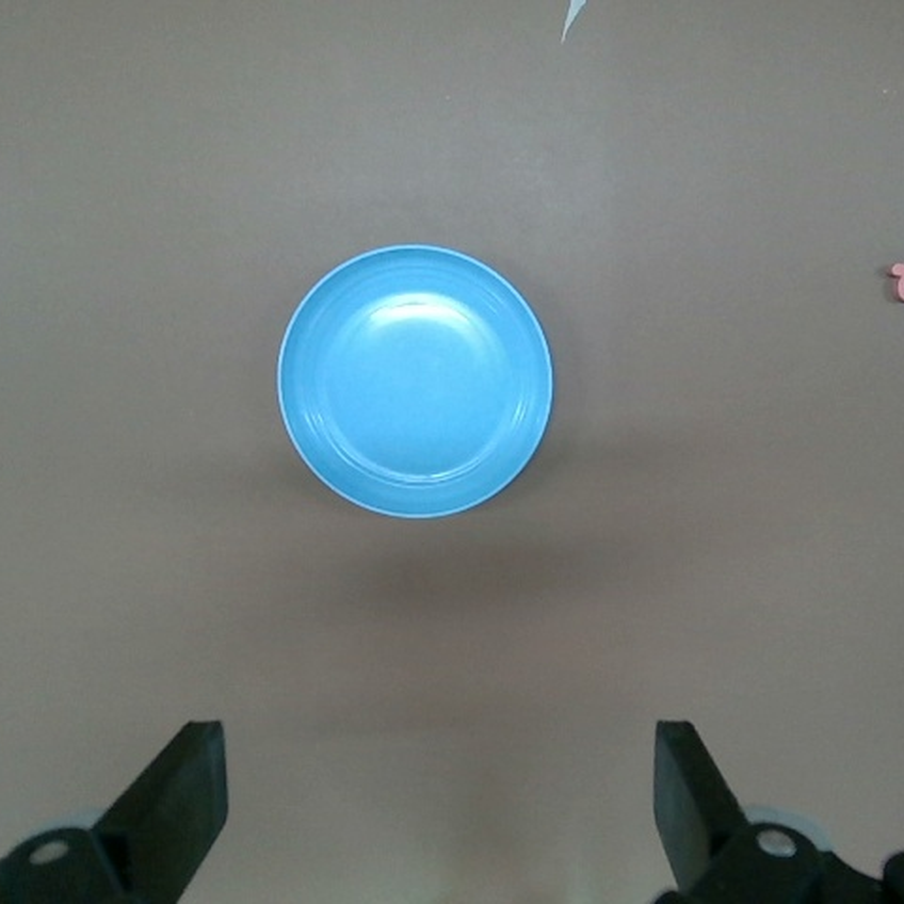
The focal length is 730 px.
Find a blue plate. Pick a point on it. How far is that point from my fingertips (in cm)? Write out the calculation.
Where the fingertips would meet: at (442, 736), depth: about 16.4 cm
Blue plate: at (413, 368), depth: about 54.3 cm
Ahead = object depth - fingertip depth = 54.3 - 16.4 = 37.9 cm
Right of the fingertips: about -4.5 cm
Down from the fingertips: about -13.1 cm
Total distance = sqrt(ahead^2 + right^2 + down^2) = sqrt(37.9^2 + (-4.5)^2 + (-13.1)^2) = 40.4 cm
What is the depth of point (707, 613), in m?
0.59
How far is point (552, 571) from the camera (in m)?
0.58
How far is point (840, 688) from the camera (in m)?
0.61
